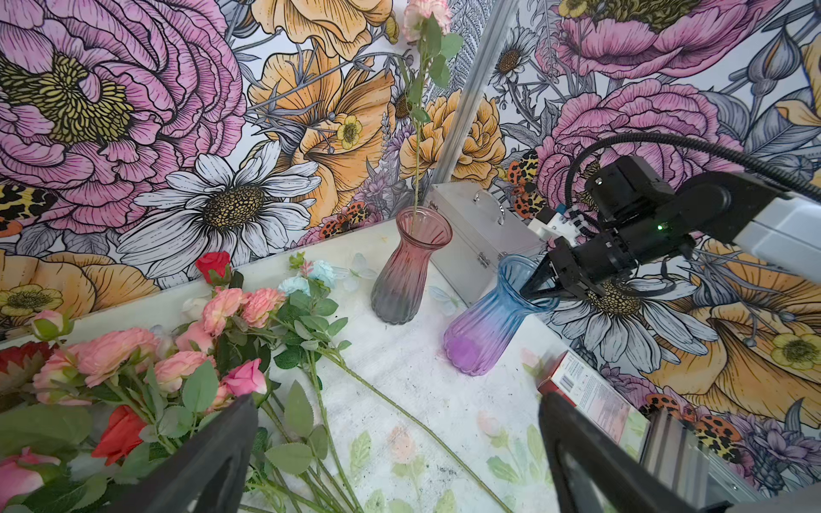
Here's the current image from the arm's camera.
Prompt: Under 40 inches from my fingertips to the red-to-grey vase at (404,275)? Reply YES or NO.
Response: YES

